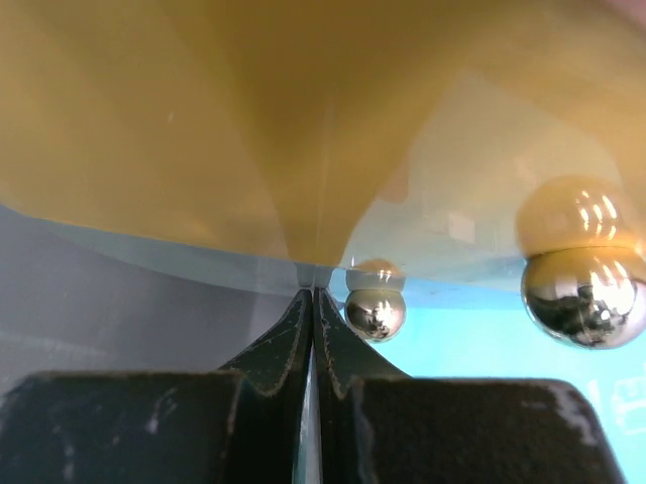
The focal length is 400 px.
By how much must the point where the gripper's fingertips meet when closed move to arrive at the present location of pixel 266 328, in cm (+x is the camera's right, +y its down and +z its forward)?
(-2.3, 2.0, 4.2)

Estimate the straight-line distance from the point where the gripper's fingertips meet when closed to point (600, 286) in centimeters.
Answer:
9.5

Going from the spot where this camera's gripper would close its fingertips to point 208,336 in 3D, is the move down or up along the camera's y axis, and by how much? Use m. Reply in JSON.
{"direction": "down", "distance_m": 0.021}

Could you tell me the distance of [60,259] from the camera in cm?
16.1

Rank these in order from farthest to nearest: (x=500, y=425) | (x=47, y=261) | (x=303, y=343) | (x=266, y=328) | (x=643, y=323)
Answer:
(x=266, y=328) → (x=47, y=261) → (x=303, y=343) → (x=643, y=323) → (x=500, y=425)

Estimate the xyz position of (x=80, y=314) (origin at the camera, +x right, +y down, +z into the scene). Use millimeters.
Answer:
(-99, 28, 160)

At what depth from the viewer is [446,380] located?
0.034 meters

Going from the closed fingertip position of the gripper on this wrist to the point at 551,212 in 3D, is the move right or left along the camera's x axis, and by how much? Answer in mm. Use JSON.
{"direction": "right", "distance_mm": 50}

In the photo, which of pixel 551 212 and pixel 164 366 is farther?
pixel 164 366

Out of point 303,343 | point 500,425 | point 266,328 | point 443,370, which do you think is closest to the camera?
point 500,425

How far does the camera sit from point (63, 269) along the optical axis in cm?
16.0

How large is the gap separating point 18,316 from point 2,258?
2.4 cm

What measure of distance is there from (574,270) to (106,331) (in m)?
0.166

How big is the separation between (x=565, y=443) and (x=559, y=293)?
0.182ft

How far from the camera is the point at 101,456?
1.16 inches

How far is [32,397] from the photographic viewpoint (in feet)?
0.107

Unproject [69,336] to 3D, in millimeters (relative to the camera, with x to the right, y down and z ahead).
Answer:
(-102, 36, 157)

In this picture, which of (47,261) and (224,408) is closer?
(224,408)

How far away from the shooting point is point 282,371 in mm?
77

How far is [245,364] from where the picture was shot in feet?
0.265

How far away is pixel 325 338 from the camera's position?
0.318ft

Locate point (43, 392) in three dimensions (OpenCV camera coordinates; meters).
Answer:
(-0.023, 0.012, 0.033)

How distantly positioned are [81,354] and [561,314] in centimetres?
16.7

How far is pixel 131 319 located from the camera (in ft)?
0.548

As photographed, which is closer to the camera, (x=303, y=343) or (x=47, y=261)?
(x=303, y=343)

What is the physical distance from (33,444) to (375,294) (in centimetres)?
12.5

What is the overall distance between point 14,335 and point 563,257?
18.4 cm
